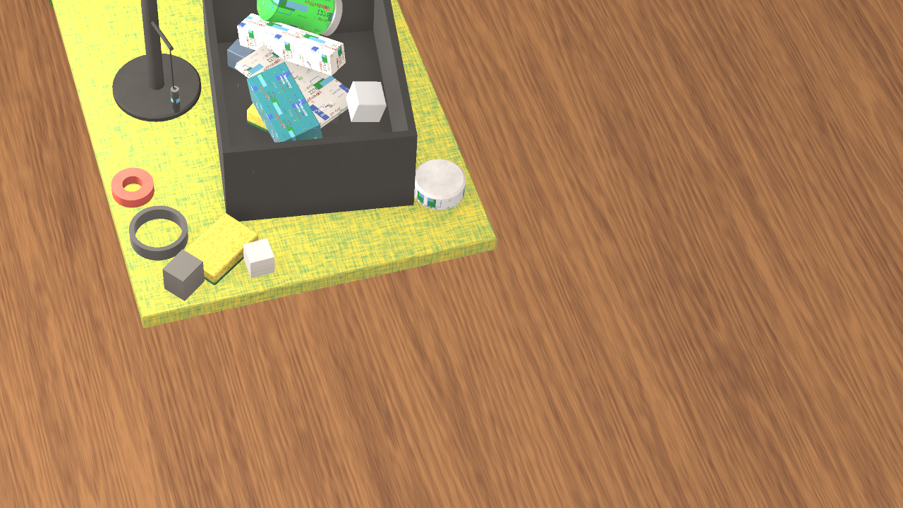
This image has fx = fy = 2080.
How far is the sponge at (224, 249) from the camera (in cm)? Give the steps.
Physical size: about 7.5 cm
Edges: (206, 230), (238, 263)
Size in the image = sqrt((238 - 206)^2 + (263 - 230)^2) = 46 px
Distance = focal length * physical size / size in the image = 2080 * 7.5 / 46 = 339.1 cm
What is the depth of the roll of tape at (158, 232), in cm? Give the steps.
Physical size: about 9.6 cm
Edges: (129, 232), (188, 232)
Size in the image = 188 - 129 = 59 px
Distance = focal length * physical size / size in the image = 2080 * 9.6 / 59 = 338.4 cm
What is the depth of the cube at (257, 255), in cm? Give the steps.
Physical size: about 5.4 cm
Edges: (254, 241), (263, 275)
Size in the image = sqrt((263 - 254)^2 + (275 - 241)^2) = 35 px
Distance = focal length * physical size / size in the image = 2080 * 5.4 / 35 = 320.9 cm
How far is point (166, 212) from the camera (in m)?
3.286
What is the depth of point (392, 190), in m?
3.304
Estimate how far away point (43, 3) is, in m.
4.877
